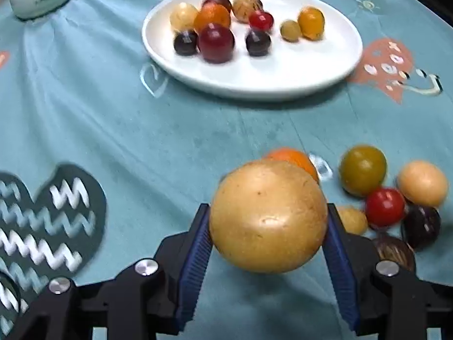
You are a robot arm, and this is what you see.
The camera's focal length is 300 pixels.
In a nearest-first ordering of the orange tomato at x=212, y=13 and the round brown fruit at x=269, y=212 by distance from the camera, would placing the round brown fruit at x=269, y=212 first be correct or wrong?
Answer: Correct.
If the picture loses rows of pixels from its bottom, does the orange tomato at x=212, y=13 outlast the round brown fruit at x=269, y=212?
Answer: Yes.
